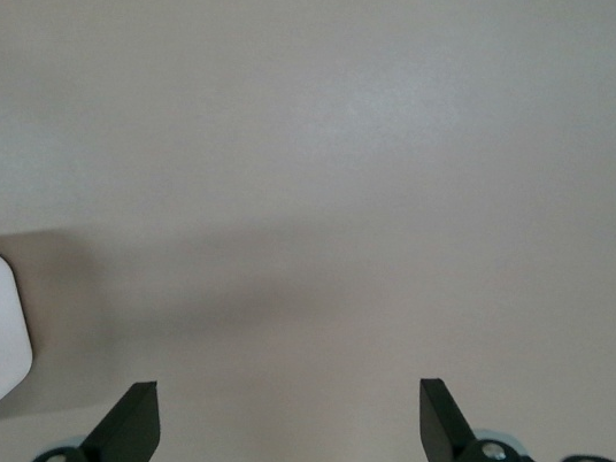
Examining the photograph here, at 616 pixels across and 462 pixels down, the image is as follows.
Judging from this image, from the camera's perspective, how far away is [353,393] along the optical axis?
0.63 m

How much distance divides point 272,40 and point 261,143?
128 mm

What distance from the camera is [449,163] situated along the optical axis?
0.57 m

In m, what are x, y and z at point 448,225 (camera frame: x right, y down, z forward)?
(0.187, -0.007, 0.586)

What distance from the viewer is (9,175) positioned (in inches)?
23.27

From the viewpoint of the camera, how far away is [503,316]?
0.60 meters

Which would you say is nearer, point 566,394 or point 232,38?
point 232,38

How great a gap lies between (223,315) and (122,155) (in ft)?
0.82

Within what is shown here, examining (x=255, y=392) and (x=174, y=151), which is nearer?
(x=174, y=151)

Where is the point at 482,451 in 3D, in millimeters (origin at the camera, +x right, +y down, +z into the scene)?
(42, 53, 106)

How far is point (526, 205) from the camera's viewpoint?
0.58 m

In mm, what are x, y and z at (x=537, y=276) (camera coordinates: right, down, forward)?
(311, 62, 593)

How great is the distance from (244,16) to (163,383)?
504mm

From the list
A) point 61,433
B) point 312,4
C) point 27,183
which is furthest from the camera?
point 61,433

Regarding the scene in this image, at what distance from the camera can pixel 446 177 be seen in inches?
22.66

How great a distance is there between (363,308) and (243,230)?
19.4 centimetres

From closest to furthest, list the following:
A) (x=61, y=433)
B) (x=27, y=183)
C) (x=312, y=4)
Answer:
1. (x=312, y=4)
2. (x=27, y=183)
3. (x=61, y=433)

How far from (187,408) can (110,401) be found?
0.11 metres

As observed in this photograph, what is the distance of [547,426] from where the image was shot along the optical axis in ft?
2.05

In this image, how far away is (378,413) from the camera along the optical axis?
63.0 cm

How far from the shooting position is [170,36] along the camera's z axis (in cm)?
55.8

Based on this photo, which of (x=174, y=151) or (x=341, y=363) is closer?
(x=174, y=151)

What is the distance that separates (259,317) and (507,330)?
342mm
